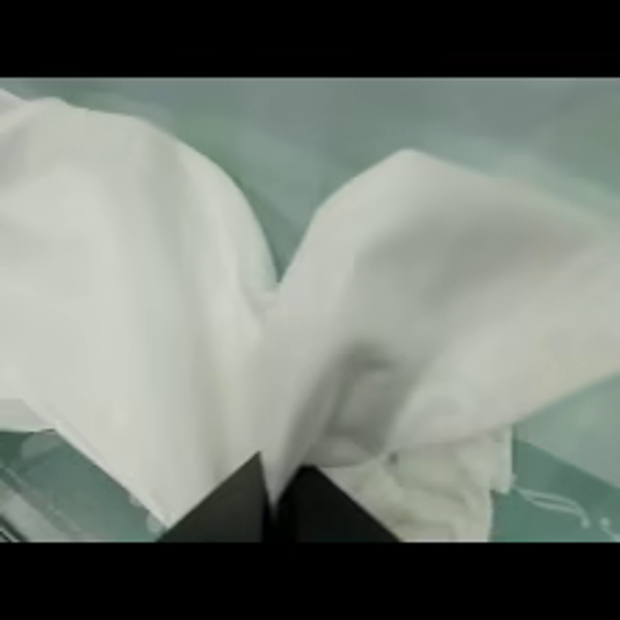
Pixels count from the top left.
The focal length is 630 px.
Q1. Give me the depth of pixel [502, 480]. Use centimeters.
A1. About 25.7 centimeters

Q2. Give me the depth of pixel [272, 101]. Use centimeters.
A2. About 25.1 centimeters

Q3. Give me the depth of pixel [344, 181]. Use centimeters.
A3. About 24.8 centimeters

